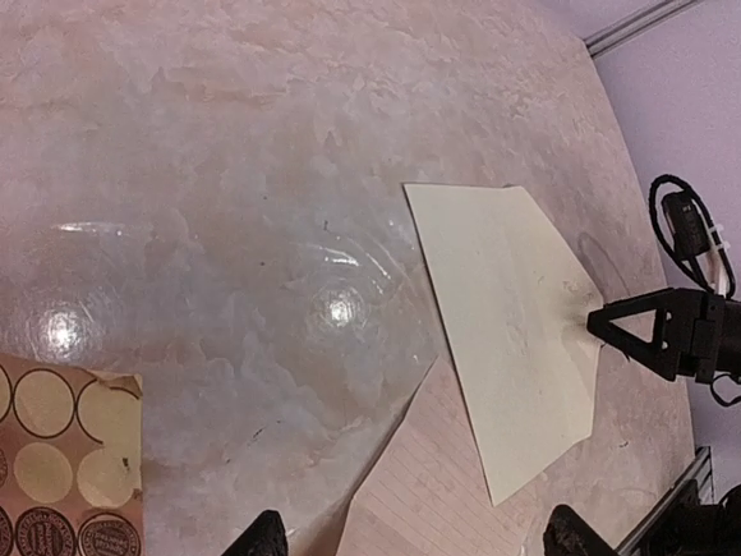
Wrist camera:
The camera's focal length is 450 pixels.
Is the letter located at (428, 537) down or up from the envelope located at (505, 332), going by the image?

Down

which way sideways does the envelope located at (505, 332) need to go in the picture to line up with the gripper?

Left

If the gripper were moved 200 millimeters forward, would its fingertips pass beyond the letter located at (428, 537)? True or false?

True

